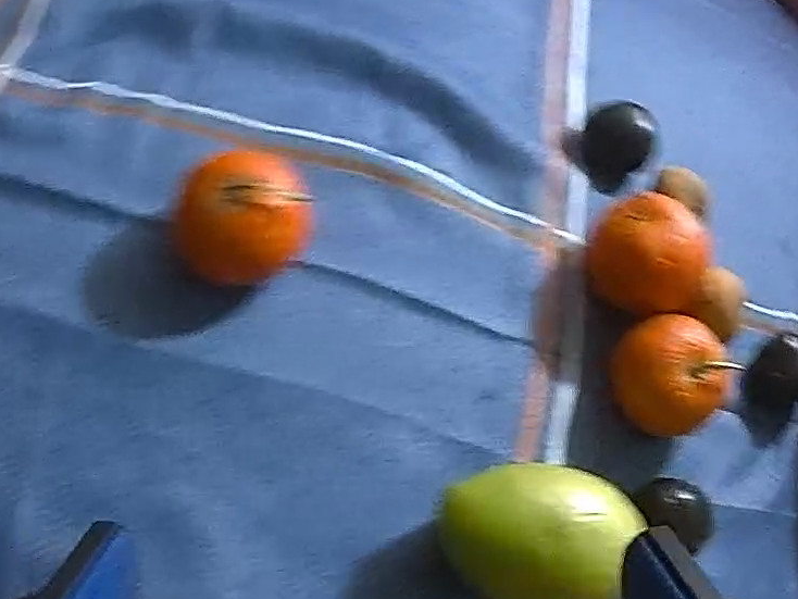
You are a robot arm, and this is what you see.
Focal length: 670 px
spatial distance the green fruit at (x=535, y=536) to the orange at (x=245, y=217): 4.0 inches
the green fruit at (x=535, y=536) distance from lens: 5.7 inches
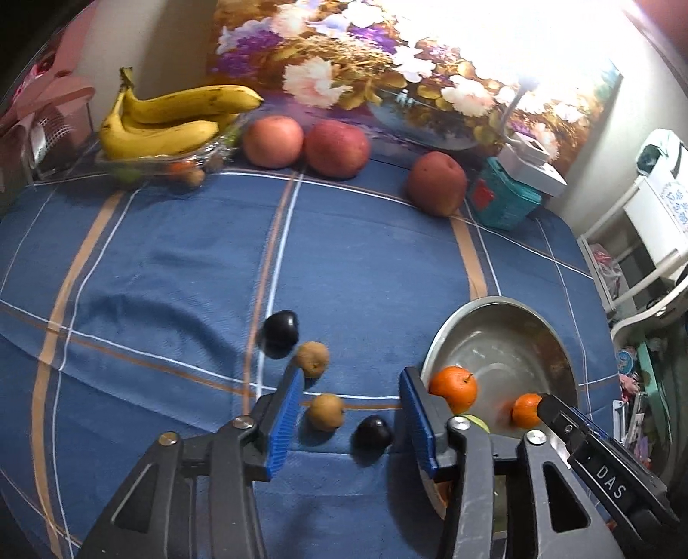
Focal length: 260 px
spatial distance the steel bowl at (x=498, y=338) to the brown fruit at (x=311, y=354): 7.7 inches
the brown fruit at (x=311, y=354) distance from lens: 7.0 inches
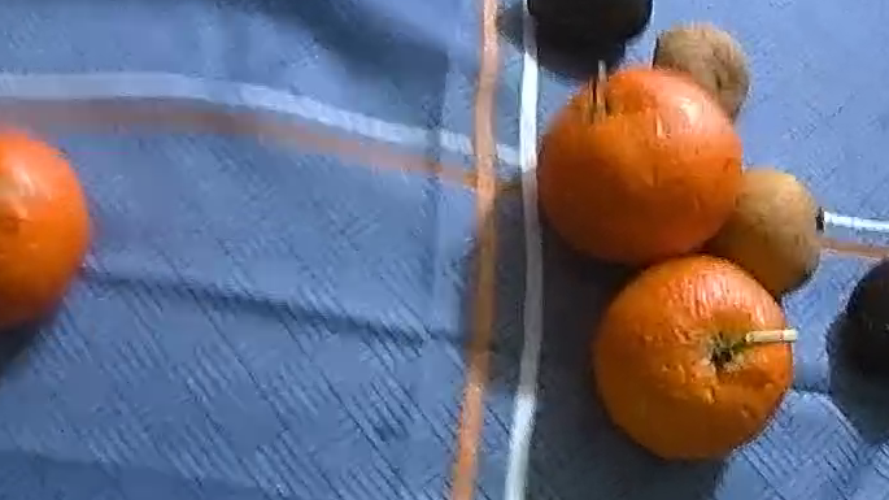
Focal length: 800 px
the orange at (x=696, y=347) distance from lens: 5.2 inches
